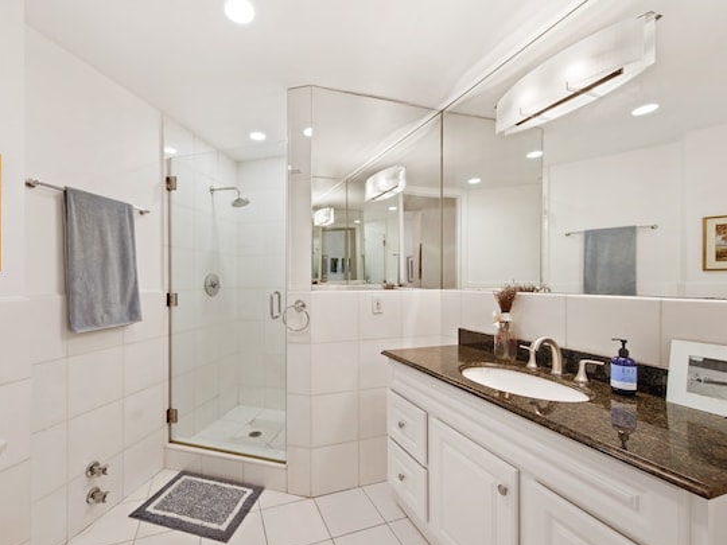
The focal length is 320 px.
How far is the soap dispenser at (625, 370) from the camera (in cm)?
111.3
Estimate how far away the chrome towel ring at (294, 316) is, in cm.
190.1
